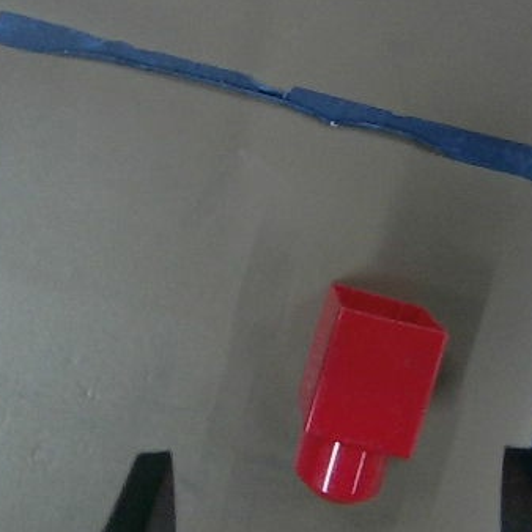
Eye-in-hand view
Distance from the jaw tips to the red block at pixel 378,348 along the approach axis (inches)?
1.5 inches
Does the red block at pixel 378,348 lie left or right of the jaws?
right
